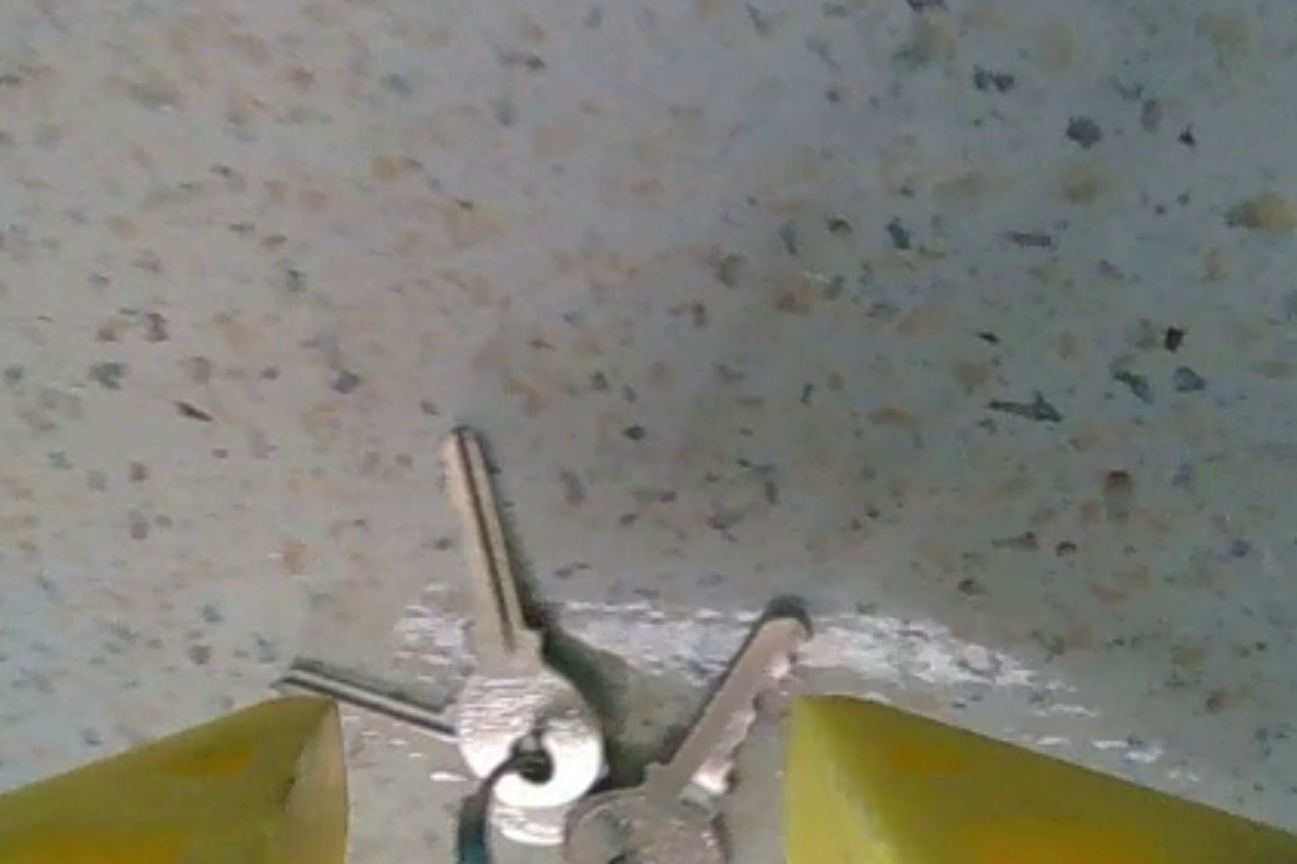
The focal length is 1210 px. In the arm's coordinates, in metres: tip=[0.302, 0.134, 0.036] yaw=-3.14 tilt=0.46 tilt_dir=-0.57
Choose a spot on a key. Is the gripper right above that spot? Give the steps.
Key: at (659, 822)
Where the gripper would land: (665, 614)
Gap right in the image ≈ -0.001 m
Gap up in the image ≈ -0.024 m
Image right, in the arm's axes = (cos(yaw), sin(yaw)) = (cos(-3.14), sin(-3.14)) = (-1.000, -0.002)
Image up, in the arm's axes = (-sin(yaw), cos(yaw)) = (0.002, -1.000)
Move = gap right · image right + gap up · image up = -0.001 · (-1.000, -0.002) + (-0.024) · (0.002, -1.000) = (0.001, 0.024) m
Target = tip + move = (0.302, 0.134) + (0.001, 0.024) = (0.303, 0.158) m
Length of the move = √(0.001² + 0.024²) = 0.024 m
Lined up (within 0.02 m)? 0.024 ≥ 0.02, so no
